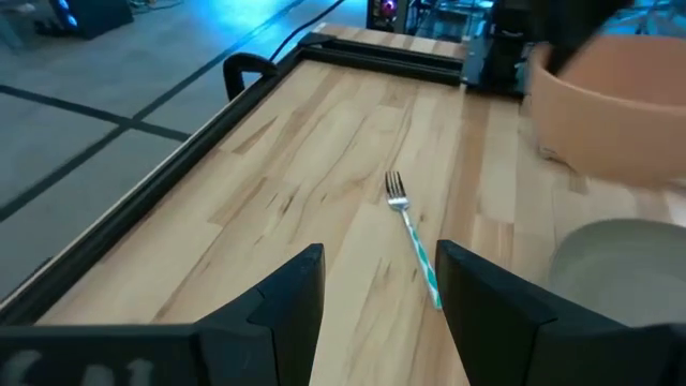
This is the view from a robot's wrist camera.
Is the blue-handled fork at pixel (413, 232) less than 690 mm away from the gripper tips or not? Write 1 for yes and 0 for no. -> 1
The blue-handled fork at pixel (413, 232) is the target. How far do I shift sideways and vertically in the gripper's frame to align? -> right 62 mm and down 111 mm
